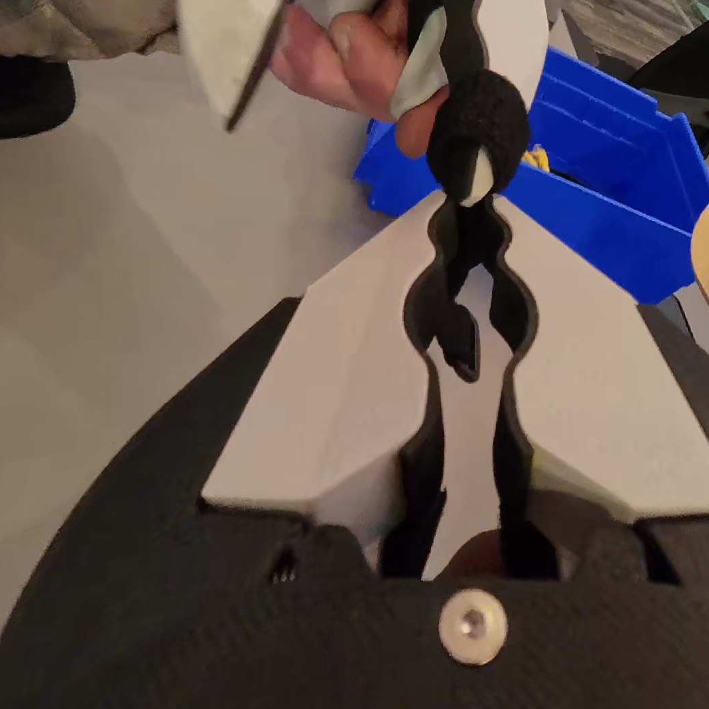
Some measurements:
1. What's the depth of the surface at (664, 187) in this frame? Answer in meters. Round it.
about 0.47 m
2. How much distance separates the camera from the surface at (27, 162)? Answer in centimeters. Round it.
about 36 cm
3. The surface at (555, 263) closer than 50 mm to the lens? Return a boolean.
false
